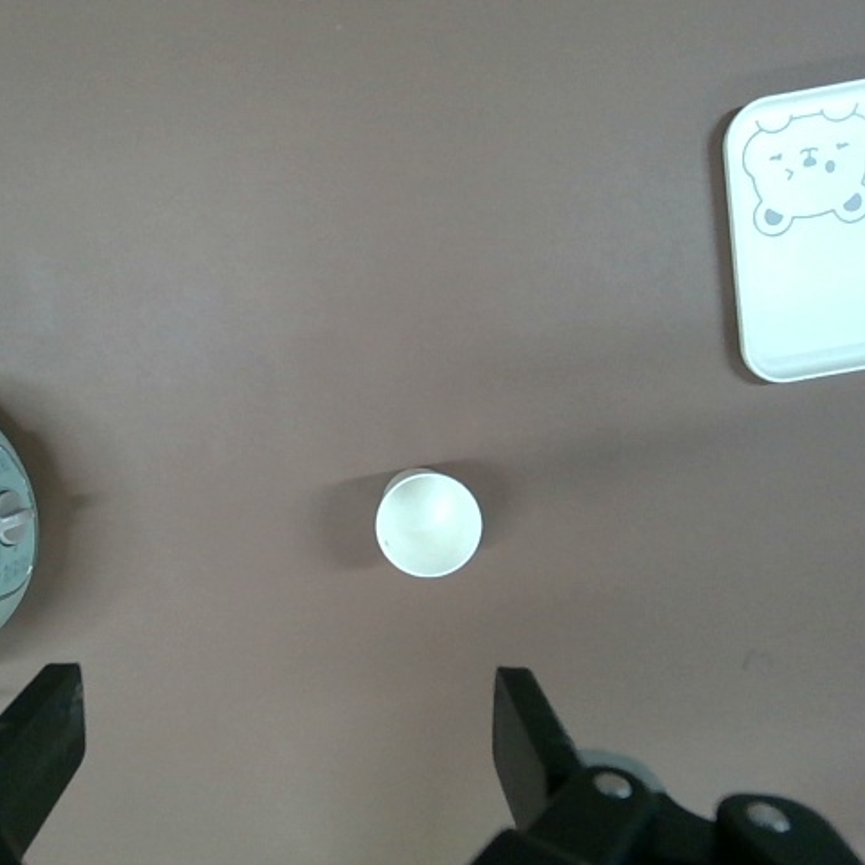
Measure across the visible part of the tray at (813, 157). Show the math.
Actual size ~ 22.3 cm
Edges: (813, 89), (813, 377)
Size in the image = 377 - 89 = 288 px
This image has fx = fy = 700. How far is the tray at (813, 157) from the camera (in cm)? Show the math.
Distance from the camera = focal length * actual size / size in the image = 700 * 22.3 / 288 = 54.2 cm
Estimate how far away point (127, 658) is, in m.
0.611
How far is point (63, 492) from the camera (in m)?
0.592
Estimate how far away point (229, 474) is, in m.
0.587
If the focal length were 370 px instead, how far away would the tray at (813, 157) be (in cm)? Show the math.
Distance from the camera = focal length * actual size / size in the image = 370 * 22.3 / 288 = 28.6 cm
